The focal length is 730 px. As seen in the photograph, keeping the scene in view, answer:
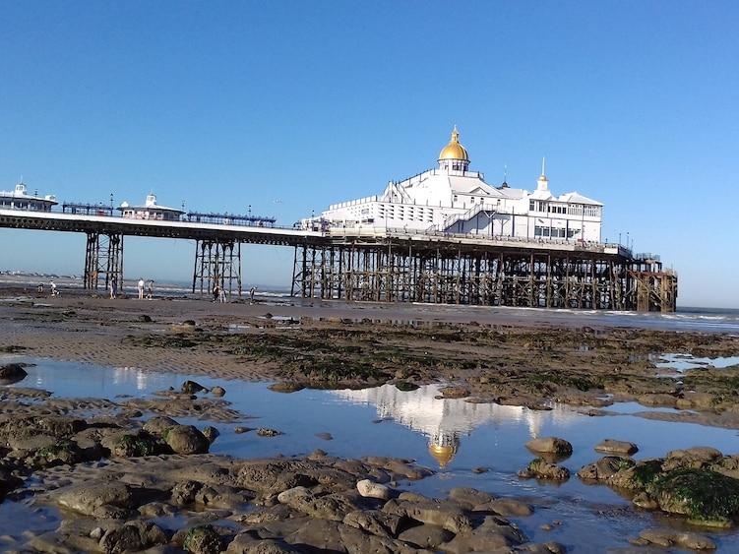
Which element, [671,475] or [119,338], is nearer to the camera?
[671,475]

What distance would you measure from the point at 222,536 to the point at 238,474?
1744 mm

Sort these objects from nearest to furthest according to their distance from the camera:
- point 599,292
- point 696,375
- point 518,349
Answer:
point 696,375, point 518,349, point 599,292

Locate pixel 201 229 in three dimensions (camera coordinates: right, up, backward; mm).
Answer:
(-15532, 4359, -67252)

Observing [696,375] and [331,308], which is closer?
[696,375]

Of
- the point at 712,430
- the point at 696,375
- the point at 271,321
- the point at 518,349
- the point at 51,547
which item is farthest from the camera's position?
the point at 271,321

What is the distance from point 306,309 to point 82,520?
4208 centimetres

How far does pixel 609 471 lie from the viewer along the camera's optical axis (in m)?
8.70

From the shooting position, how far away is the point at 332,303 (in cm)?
6165

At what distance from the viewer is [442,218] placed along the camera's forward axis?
253 feet

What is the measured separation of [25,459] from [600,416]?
9447 millimetres

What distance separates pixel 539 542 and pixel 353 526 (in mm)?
1658

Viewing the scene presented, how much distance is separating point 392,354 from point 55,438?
41.6 ft

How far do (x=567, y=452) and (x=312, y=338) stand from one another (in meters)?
16.6

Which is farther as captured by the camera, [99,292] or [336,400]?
[99,292]

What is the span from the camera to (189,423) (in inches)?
419

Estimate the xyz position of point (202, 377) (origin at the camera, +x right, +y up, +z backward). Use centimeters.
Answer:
(-351, -211, -1531)

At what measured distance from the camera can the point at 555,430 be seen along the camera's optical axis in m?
11.5

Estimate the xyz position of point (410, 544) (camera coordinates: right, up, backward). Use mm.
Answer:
(353, -2282, -6179)

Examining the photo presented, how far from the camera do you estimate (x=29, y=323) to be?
25.7 meters

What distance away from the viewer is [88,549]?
19.1ft

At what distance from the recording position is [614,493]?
8.18 meters

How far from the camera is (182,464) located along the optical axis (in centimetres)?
826
